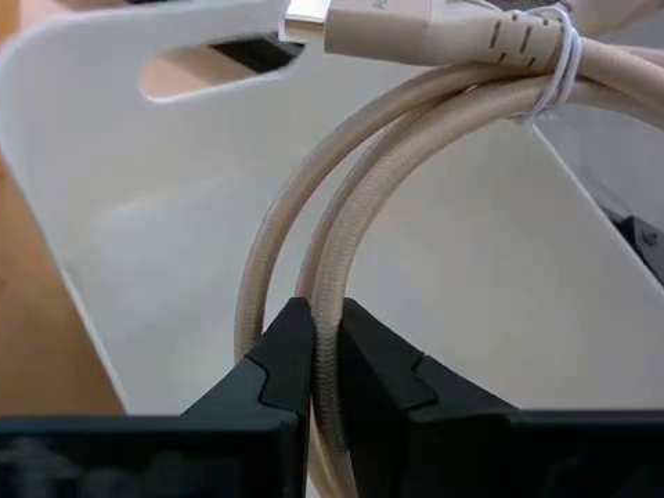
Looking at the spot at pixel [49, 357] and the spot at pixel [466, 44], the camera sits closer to the spot at pixel [466, 44].
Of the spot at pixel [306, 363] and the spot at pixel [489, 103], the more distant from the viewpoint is the spot at pixel [489, 103].
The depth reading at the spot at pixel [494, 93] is 4 in.
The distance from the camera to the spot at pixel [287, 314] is 4 in.
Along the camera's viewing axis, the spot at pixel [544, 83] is 4 in out.
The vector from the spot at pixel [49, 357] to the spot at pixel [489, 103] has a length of 6 in.
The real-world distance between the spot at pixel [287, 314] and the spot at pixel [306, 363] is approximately 1 in.
